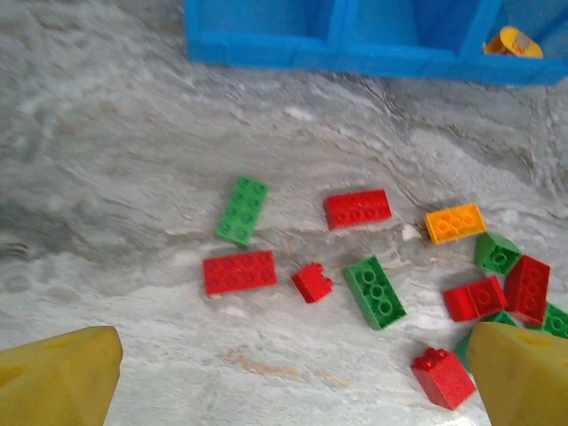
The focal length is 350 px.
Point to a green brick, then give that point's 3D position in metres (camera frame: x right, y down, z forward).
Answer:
(242, 209), at (-0.043, -0.003, 0.330)

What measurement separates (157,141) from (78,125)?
0.078 m

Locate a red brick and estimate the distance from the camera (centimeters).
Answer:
(357, 209), 35.3 centimeters

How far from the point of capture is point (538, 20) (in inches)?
17.97

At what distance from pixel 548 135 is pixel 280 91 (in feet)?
1.177

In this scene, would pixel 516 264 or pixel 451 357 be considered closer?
pixel 451 357

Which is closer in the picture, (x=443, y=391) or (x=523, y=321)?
(x=443, y=391)

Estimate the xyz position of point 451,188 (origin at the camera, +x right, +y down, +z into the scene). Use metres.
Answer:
(0.189, -0.029, 0.403)

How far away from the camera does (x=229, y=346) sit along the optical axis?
0.311 meters

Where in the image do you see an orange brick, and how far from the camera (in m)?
(454, 222), 0.370 m

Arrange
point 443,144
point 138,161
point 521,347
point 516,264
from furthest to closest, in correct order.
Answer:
point 443,144
point 516,264
point 138,161
point 521,347

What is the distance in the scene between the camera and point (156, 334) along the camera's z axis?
0.303 metres

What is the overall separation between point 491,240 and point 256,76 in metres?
0.314

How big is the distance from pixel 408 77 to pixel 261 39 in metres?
0.203

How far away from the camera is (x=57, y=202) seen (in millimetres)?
320

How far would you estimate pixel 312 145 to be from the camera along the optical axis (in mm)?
386

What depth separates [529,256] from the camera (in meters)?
0.395

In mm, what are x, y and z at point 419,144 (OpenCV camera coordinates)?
(156, -82, 413)

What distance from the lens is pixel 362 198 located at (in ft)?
1.171

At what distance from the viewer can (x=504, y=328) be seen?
0.273 ft

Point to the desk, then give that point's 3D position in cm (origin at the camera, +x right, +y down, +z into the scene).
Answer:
(106, 160), at (-17.8, -5.2, 34.0)
